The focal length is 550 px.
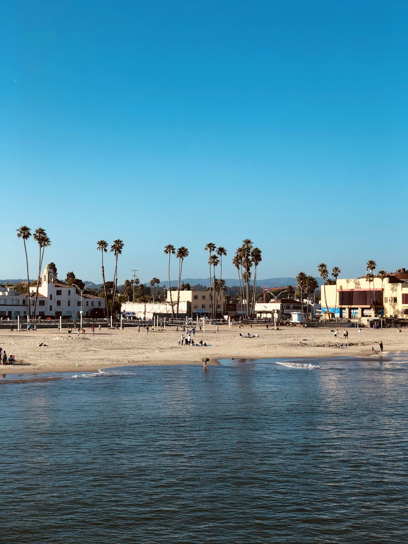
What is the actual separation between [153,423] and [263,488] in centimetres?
1022

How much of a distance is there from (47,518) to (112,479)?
3.77m

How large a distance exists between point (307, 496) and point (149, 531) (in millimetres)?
5992

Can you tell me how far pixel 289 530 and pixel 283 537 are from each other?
0.53 m

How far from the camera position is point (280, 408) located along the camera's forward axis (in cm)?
3393

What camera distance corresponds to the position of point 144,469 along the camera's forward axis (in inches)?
862

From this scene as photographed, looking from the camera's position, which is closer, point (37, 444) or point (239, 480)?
point (239, 480)

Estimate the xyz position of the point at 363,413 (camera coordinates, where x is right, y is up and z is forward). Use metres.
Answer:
(9.40, -8.38, 32.27)

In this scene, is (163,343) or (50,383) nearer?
(50,383)

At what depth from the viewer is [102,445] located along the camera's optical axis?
81.6 ft

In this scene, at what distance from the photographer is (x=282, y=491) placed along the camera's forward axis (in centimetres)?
1987

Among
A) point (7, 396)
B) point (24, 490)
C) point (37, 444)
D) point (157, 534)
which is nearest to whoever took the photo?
point (157, 534)

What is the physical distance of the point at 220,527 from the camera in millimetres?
16956

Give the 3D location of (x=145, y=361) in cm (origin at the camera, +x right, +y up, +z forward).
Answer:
(-597, -924, 5634)

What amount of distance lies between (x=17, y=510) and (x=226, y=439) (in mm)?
10990

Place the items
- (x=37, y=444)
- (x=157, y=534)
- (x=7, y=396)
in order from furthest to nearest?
(x=7, y=396), (x=37, y=444), (x=157, y=534)

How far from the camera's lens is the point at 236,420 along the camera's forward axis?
98.8 feet

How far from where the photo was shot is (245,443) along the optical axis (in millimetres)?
25563

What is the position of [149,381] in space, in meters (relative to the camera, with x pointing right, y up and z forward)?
(-4.39, -8.79, 43.99)

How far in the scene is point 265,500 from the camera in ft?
62.7

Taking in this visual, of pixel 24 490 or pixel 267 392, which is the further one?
pixel 267 392

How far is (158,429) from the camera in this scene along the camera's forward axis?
2784cm

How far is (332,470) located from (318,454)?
1.81 metres
